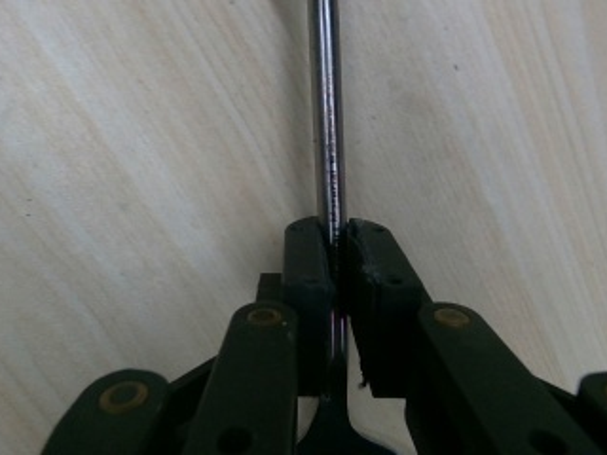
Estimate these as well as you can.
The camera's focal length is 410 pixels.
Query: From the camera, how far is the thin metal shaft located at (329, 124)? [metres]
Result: 0.094 m
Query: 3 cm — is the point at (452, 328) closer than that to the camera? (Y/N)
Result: N
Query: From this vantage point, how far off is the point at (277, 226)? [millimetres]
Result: 112 mm
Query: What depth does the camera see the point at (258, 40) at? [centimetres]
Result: 10.2 cm
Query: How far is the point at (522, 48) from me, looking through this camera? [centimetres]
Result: 11.5 cm
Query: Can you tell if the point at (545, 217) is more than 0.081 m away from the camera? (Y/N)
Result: Y
